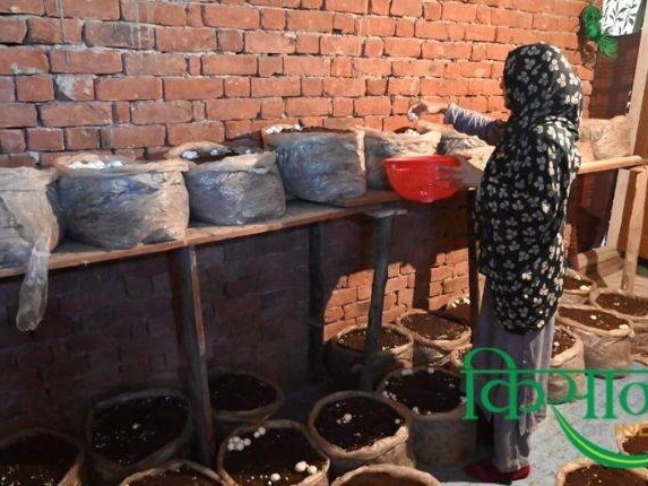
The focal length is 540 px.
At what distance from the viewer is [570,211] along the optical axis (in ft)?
14.9

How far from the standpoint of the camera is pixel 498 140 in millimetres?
2905

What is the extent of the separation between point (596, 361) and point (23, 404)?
10.7ft

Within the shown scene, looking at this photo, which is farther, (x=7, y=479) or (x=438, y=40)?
(x=438, y=40)

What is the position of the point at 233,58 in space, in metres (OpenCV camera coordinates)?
(-0.43, -0.88, 2.58)

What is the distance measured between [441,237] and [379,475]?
1.84m

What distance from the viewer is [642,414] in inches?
121

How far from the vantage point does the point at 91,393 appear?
105 inches

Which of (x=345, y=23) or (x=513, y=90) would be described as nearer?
(x=513, y=90)

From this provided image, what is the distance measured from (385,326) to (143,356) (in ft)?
4.84

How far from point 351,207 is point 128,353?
4.40 feet

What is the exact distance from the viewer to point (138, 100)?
7.84 feet

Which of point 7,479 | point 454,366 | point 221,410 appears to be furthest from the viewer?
point 454,366

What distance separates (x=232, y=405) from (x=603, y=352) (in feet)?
7.71

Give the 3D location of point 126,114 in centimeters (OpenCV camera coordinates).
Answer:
(-86, -56, 238)

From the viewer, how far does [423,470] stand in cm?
268

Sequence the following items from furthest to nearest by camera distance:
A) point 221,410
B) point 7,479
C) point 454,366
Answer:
point 454,366 > point 221,410 > point 7,479

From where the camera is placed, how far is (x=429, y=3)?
316 centimetres

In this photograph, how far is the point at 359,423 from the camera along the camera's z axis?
8.57ft

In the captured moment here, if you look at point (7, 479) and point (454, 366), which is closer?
point (7, 479)

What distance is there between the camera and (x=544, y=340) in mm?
2422

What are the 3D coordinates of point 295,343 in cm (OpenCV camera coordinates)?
(-17, 60, 326)

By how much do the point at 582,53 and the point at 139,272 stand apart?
364cm
